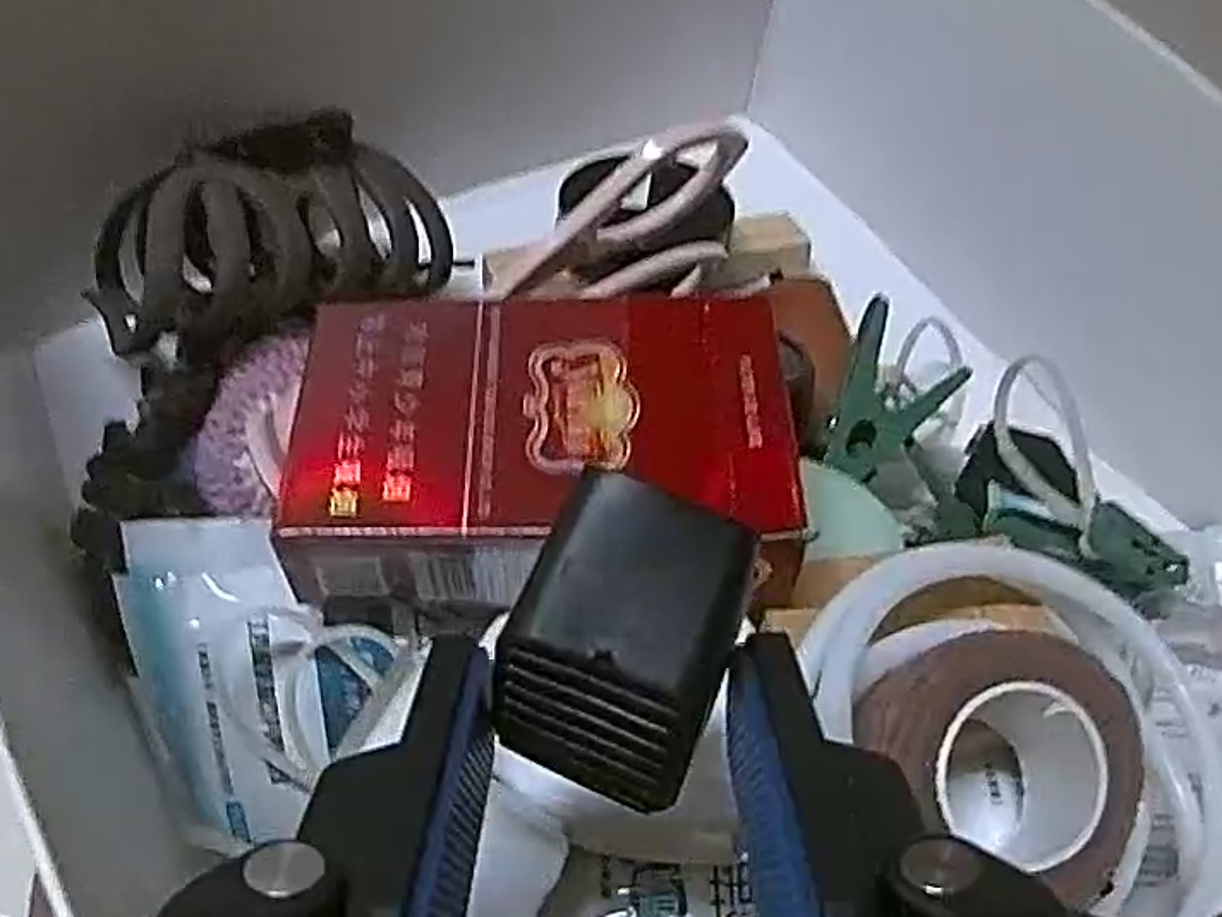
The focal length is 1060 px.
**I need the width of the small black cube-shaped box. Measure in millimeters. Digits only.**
24

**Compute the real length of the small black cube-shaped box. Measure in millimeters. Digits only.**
35

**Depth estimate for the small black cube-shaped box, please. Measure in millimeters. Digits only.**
113

